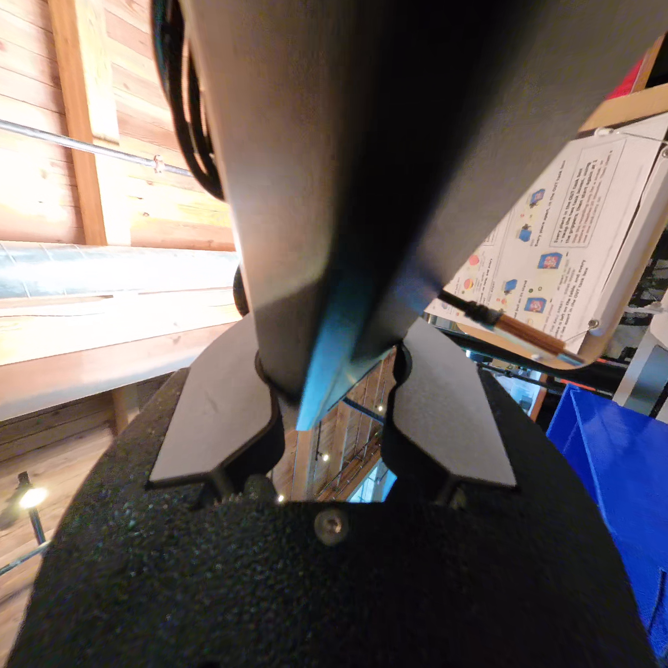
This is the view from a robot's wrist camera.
the printed sheet at (564, 246) z-depth: 0.39 metres.
the hub at (343, 181) camera range: 0.03 metres.
greater camera distance (the loose copper plug at (524, 334), the blue bin at (621, 470)): The blue bin.
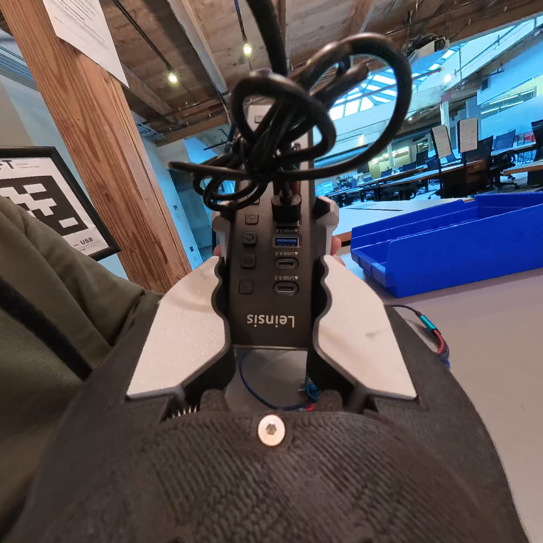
the black USB plug at (285, 208) z-depth: 0.12 metres.
the teal connector at (426, 322) camera range: 0.28 metres.
greater camera distance (the point at (301, 191), the blue plastic bin at (446, 243)): The blue plastic bin at (446, 243).
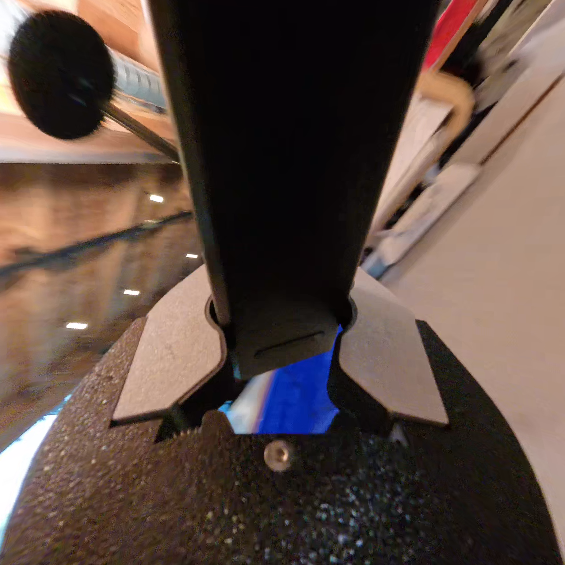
the long black hub at (287, 157) z-depth: 0.05 metres.
the blurred black round knob at (60, 76) camera range: 0.85 metres.
greater camera distance (the point at (4, 336), the point at (402, 350)): The point at (4, 336).
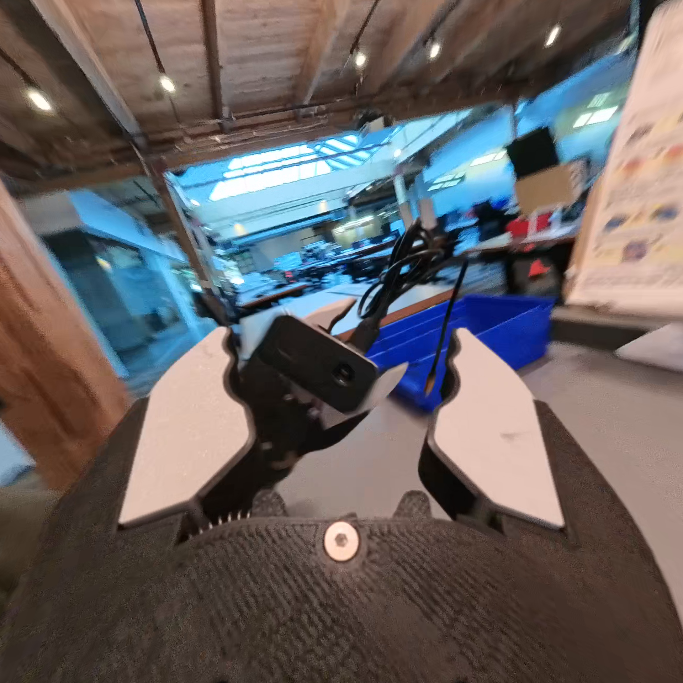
the blue bin at (491, 332) z-depth: 0.45 metres.
the point at (474, 327) camera range: 0.69 metres.
greater camera distance (the hub at (318, 366), the point at (220, 16)): The point at (220, 16).
